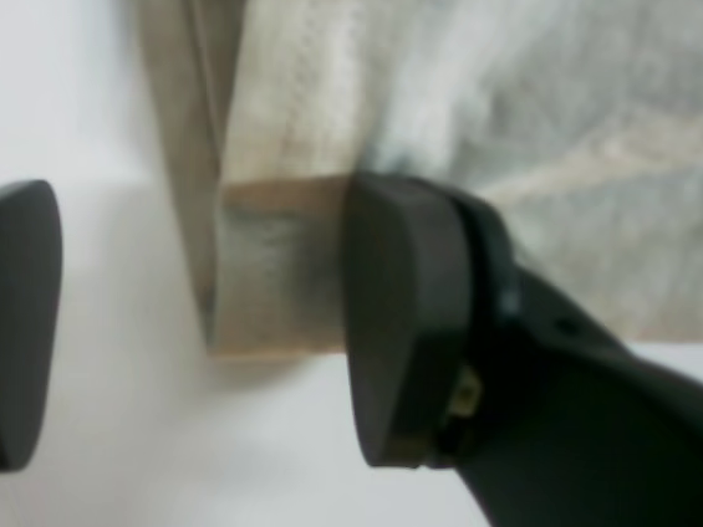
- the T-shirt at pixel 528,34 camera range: 12 cm
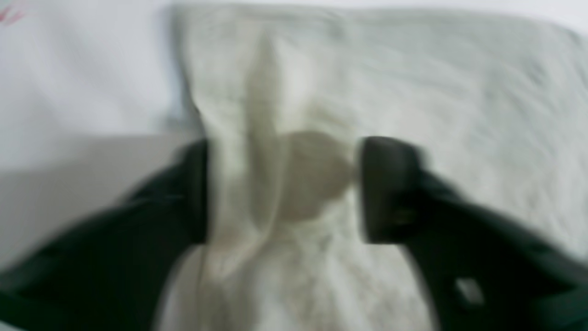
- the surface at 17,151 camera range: 10 cm
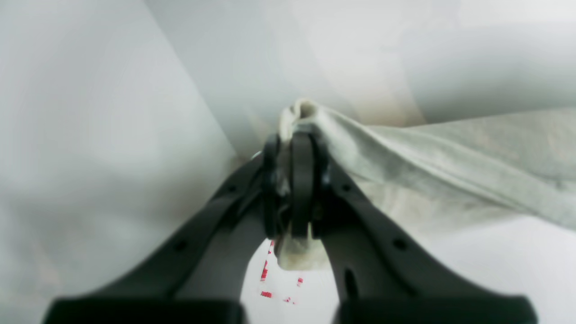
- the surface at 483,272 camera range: 40 cm
